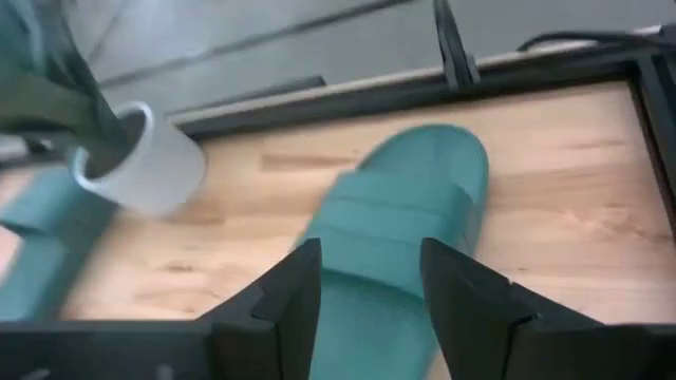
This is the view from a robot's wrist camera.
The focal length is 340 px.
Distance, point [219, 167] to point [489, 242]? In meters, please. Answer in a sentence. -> The Euclidean distance from point [219, 167] to point [489, 242] measures 0.269 m.
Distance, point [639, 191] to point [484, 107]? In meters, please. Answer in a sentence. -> The Euclidean distance from point [639, 191] to point [484, 107] measures 0.113 m.
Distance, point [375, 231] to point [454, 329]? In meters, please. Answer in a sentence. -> The Euclidean distance from point [375, 231] to point [454, 329] measures 0.111 m.
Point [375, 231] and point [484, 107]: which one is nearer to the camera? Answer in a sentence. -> When point [375, 231] and point [484, 107] are compared by distance to the camera, the closer is point [375, 231].
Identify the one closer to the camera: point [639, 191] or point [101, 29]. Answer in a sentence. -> In the depth comparison of point [639, 191] and point [101, 29], the closer one is point [639, 191].
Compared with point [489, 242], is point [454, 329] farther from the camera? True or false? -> false
